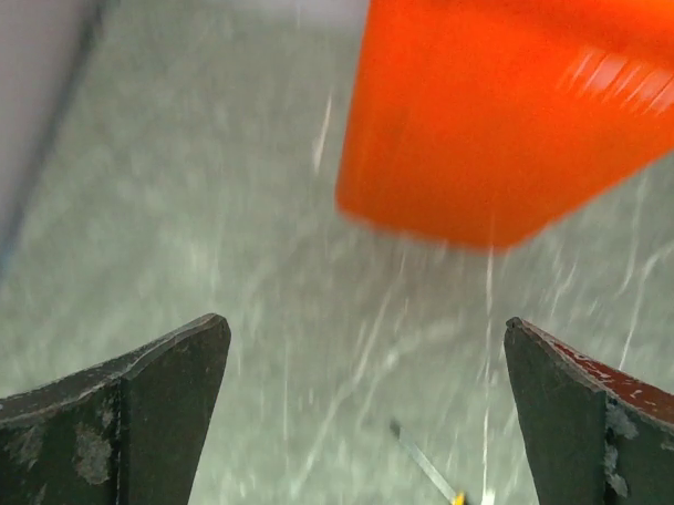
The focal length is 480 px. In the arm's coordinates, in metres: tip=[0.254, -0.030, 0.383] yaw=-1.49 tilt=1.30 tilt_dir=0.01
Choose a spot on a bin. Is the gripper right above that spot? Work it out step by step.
Bin: pixel (536, 123)
Spot straight below the gripper: (288, 423)
Offset right in the picture ≈ 0.141 m
Offset up in the picture ≈ 0.187 m
Picture right, in the arm's axes = (cos(yaw), sin(yaw)) = (cos(-1.49), sin(-1.49)) = (0.081, -0.997)
Picture up, in the arm's axes = (-sin(yaw), cos(yaw)) = (0.997, 0.081)
Move = offset right × picture right + offset up × picture up = 0.141 × (0.081, -0.997) + 0.187 × (0.997, 0.081) = (0.198, -0.125) m
Goal = tip + move = (0.254, -0.030) + (0.198, -0.125) = (0.452, -0.155) m
Length of the move = √(0.198² + (-0.125)²) = 0.234 m
Lined up (within 0.02 m)? 0.234 ≥ 0.02, so no
